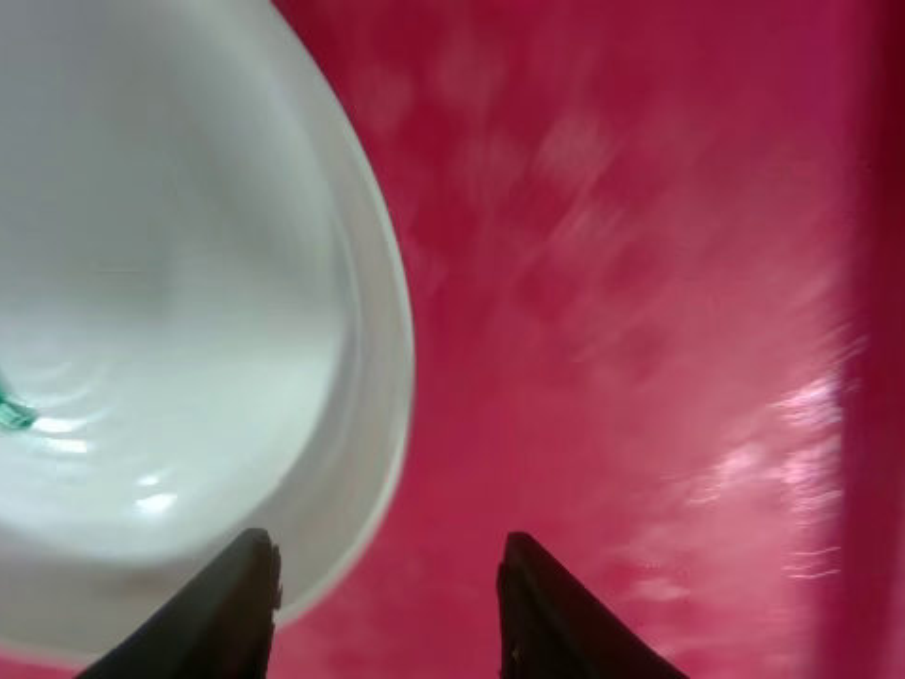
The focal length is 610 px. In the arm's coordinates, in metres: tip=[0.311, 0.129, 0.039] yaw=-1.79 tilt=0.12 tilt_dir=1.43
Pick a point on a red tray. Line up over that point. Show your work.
Red tray: pixel (634, 283)
Going straight down, the gripper lands at: (408, 399)
Gap right in the image ~ 0.046 m
Gap up in the image ~ 0.029 m
Image right, in the arm's axes = (cos(yaw), sin(yaw)) = (cos(-1.79), sin(-1.79)) = (-0.217, -0.976)
Image up, in the arm's axes = (-sin(yaw), cos(yaw)) = (0.976, -0.217)
Move = gap right * image right + gap up * image up = 0.046 * (-0.217, -0.976) + 0.029 * (0.976, -0.217) = (0.018, -0.051) m
Goal = tip + move = (0.311, 0.129) + (0.018, -0.051) = (0.329, 0.078) m
Length of the move = sqrt(0.018**2 + (-0.051)**2) = 0.054 m
Lined up already (within 0.02 m)? 0.054 >= 0.02, so no
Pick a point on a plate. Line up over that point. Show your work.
Plate: pixel (70, 321)
Going straight down, the gripper lands at: (408, 399)
Gap right in the image ~ -0.079 m
Gap up in the image ~ 0.015 m
Image right, in the arm's axes = (cos(yaw), sin(yaw)) = (cos(-1.79), sin(-1.79)) = (-0.217, -0.976)
Image up, in the arm's axes = (-sin(yaw), cos(yaw)) = (0.976, -0.217)
Move = gap right * image right + gap up * image up = -0.079 * (-0.217, -0.976) + 0.015 * (0.976, -0.217) = (0.032, 0.074) m
Goal = tip + move = (0.311, 0.129) + (0.032, 0.074) = (0.343, 0.203) m
Length of the move = sqrt(0.032**2 + 0.074**2) = 0.081 m
Lined up already (within 0.02 m)? 0.081 >= 0.02, so no
